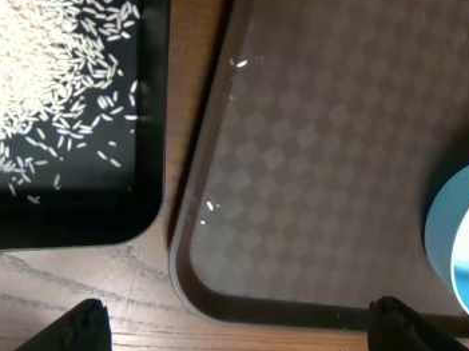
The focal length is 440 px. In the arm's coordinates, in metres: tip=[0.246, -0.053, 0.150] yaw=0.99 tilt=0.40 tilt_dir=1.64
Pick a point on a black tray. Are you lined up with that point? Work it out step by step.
Black tray: pixel (103, 207)
Spot straight below the gripper: (144, 173)
Offset right in the image ≈ -0.022 m
Offset up in the image ≈ -0.020 m
Image right, in the arm's axes = (cos(yaw), sin(yaw)) = (cos(0.99), sin(0.99)) = (0.549, 0.836)
Image up, in the arm's axes = (-sin(yaw), cos(yaw)) = (-0.836, 0.549)
Move = offset right · image right + offset up · image up = -0.022 · (0.549, 0.836) + (-0.020) · (-0.836, 0.549) = (0.005, -0.029) m
New position = tip + move = (0.246, -0.053) + (0.005, -0.029) = (0.251, -0.082) m
Distance to move = √(0.005² + (-0.029)²) = 0.029 m
Lined up (within 0.02 m)? 0.029 ≥ 0.02, so no
